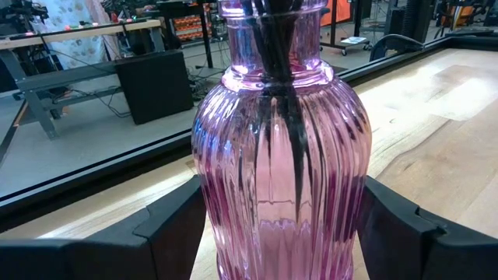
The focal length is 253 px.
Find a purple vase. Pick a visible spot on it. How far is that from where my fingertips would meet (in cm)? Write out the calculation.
Where the fingertips would meet: at (274, 186), depth ≈ 11.0 cm
Purple vase: at (281, 171), depth ≈ 7.5 cm
Ahead = object depth - fingertip depth = 7.5 - 11.0 = -3.5 cm
Right of the fingertips ≈ -0.1 cm
Down from the fingertips ≈ -1.0 cm
Straight-line distance = sqrt(ahead^2 + right^2 + down^2) = sqrt((-3.5)^2 + (-0.1)^2 + (-1.0)^2) = 3.6 cm
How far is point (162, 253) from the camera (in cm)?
6.3
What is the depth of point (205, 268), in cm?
13.8
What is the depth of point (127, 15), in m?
2.496
